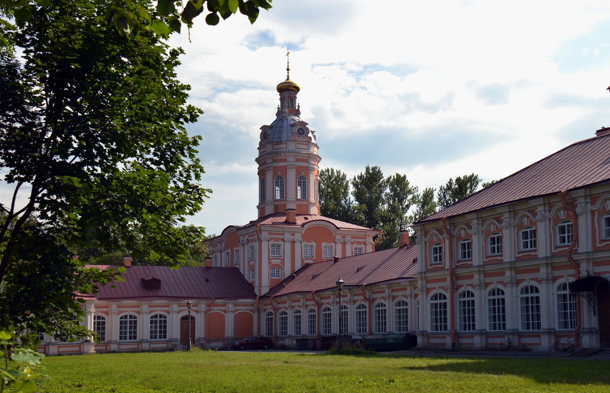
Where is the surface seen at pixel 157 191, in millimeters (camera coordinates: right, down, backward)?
(-3405, -112, -15523)

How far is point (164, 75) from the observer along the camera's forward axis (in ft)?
55.7

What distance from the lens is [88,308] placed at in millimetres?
44094

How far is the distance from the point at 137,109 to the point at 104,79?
44.3 inches

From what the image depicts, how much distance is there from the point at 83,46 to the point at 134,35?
8.24 metres

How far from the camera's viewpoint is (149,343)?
46.2m

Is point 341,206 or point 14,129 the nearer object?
point 14,129

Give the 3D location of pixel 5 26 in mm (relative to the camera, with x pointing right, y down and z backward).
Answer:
(-5445, -3086, -12211)

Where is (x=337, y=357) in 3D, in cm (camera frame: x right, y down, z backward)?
(126, 630, -2627)

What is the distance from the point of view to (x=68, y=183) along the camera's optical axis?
13.4m

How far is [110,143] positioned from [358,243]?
129 ft

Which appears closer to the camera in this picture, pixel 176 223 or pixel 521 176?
pixel 176 223

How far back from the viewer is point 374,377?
1645 centimetres

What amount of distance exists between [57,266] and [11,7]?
26.3 feet

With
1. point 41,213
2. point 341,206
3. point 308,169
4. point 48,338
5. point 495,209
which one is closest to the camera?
point 41,213

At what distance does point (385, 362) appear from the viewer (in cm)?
2273

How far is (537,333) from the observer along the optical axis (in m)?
27.0

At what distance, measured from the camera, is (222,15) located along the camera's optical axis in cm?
615

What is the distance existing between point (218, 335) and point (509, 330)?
26091mm

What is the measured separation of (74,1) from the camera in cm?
1498

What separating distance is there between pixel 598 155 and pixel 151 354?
2465 cm

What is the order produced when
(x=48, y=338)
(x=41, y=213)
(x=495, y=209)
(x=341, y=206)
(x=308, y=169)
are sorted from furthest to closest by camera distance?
(x=341, y=206) > (x=308, y=169) > (x=48, y=338) > (x=495, y=209) > (x=41, y=213)

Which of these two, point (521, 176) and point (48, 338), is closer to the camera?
point (521, 176)
